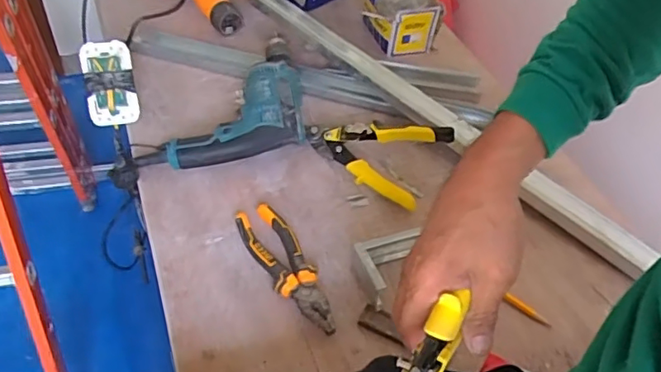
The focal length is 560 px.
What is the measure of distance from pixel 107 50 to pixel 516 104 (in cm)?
59.0

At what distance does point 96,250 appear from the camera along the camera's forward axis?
149.9cm

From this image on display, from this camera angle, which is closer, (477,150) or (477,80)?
(477,150)

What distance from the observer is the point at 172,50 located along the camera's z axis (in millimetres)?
928

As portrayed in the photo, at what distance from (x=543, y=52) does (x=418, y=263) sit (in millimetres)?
180

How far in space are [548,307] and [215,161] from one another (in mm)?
443

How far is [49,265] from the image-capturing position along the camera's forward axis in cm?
143.0

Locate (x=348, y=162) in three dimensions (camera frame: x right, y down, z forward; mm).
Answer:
(24, -31, 758)

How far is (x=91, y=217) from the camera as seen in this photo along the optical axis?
1.49 metres

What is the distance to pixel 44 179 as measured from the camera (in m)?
1.40

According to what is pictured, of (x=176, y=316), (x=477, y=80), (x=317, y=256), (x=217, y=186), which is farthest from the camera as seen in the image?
(x=477, y=80)

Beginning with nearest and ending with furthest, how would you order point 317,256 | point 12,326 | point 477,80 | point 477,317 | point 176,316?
point 477,317, point 176,316, point 317,256, point 477,80, point 12,326

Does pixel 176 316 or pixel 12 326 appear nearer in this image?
pixel 176 316

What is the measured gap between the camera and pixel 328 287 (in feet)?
2.06

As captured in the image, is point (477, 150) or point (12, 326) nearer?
point (477, 150)

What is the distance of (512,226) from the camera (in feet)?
1.30

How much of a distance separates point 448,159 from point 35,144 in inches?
43.44

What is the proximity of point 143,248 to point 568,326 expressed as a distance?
0.65 meters

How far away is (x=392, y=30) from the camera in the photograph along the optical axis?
2.995 feet

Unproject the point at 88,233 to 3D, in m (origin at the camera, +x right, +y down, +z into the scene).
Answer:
(-0.652, 0.129, 1.489)

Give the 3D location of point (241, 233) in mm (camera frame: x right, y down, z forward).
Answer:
(-106, 57, 660)

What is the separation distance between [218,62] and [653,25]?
65.9 centimetres

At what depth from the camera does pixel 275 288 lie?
0.61 meters
